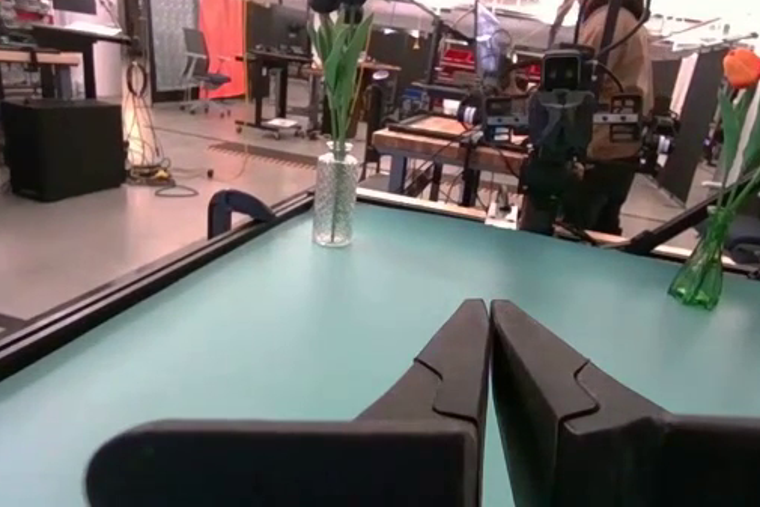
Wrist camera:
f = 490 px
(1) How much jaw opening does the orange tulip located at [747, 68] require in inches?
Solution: 1.6 inches
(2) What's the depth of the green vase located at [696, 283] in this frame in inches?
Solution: 25.0 inches
